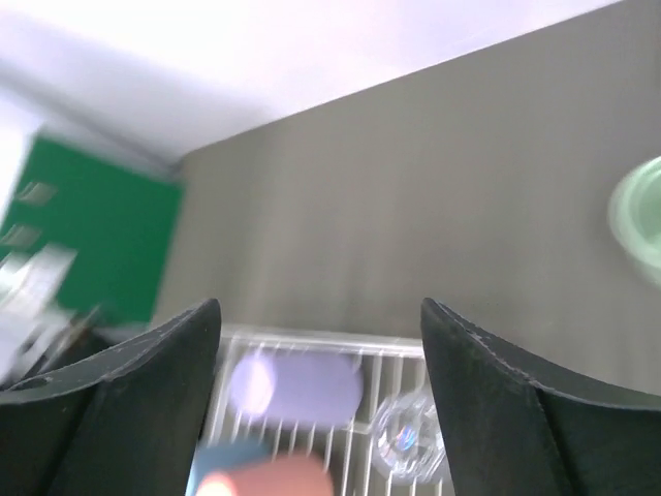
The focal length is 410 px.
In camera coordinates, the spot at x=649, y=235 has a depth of 376mm.
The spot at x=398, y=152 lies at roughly 573mm from the camera.
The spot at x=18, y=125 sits 750mm from the camera.
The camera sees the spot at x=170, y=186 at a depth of 875mm.
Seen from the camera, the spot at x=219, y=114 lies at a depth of 774mm.
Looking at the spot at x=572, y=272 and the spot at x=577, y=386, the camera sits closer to the spot at x=577, y=386.
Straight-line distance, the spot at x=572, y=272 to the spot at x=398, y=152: 276mm.
